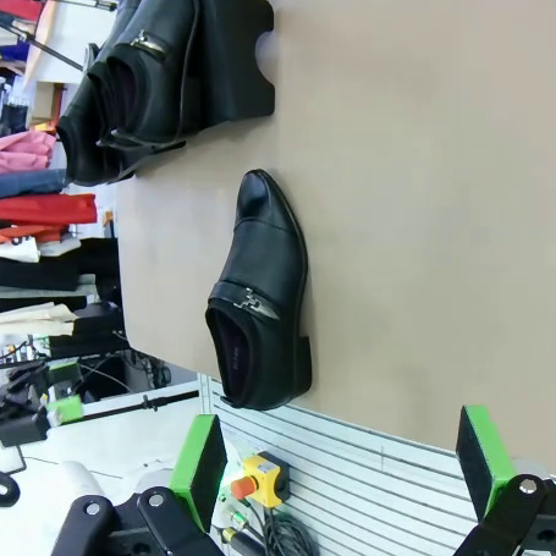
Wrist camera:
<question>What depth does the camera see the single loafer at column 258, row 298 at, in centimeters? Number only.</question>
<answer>46.1</answer>
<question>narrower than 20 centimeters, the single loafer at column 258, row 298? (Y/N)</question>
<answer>Y.</answer>
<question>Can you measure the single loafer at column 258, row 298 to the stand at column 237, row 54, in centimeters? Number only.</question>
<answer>28.8</answer>
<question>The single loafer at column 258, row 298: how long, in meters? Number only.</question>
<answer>0.274</answer>
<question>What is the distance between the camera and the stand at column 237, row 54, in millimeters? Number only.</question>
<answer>464</answer>
